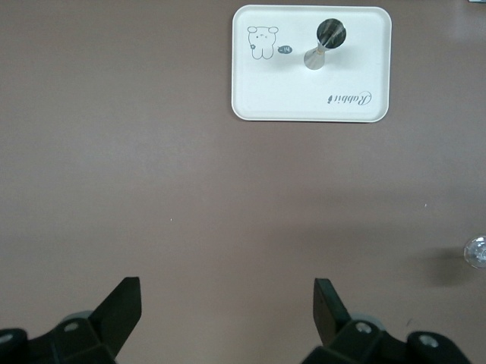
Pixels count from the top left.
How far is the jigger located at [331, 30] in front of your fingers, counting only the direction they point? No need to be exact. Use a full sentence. Projected onto the approach axis, the distance from the fingertips to the jigger located at [331, 30] comes to 32cm.
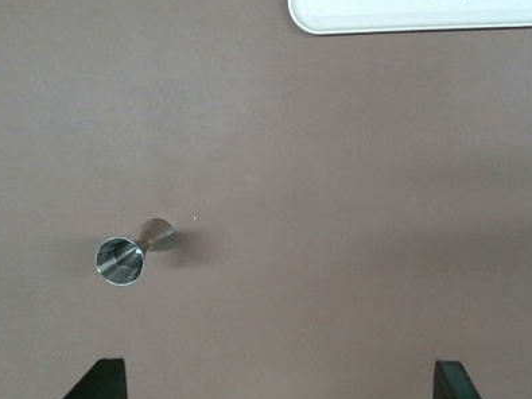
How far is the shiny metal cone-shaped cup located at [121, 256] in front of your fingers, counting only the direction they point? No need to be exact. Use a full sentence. Projected onto the approach axis, the distance from the fingertips to the shiny metal cone-shaped cup located at [121, 256] comes to 34cm.
